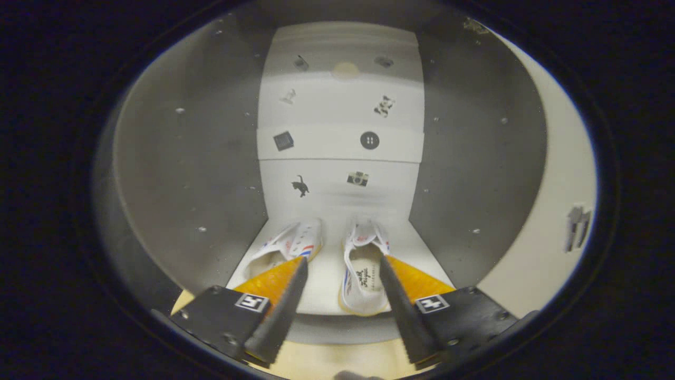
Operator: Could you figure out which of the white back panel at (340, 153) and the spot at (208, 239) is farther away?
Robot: The white back panel at (340, 153).
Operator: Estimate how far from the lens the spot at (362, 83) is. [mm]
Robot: 278 millimeters.
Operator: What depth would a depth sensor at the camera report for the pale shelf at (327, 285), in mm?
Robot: 225 millimeters.
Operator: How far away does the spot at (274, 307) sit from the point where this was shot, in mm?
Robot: 69 millimeters.
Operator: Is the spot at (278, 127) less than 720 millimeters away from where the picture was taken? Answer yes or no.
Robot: Yes.
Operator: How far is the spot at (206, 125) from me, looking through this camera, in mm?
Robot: 153 millimeters.
